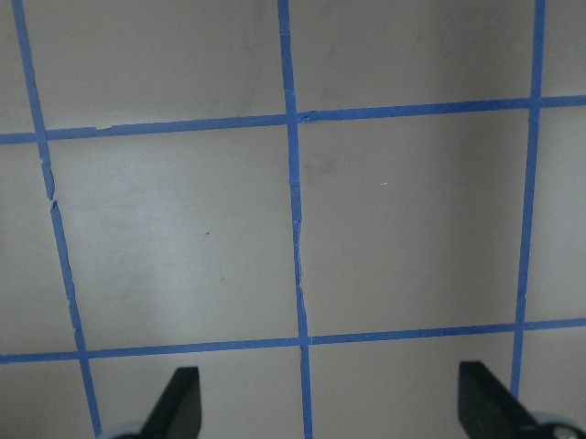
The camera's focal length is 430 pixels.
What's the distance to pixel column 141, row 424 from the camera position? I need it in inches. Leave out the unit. 19.3
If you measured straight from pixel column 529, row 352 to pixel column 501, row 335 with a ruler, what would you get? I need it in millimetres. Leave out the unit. 42
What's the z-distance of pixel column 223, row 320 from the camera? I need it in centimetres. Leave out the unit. 46.2
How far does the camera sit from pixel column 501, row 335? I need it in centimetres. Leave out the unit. 47.2
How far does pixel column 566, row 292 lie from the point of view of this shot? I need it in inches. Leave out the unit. 18.2
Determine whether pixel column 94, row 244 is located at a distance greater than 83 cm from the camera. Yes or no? No.
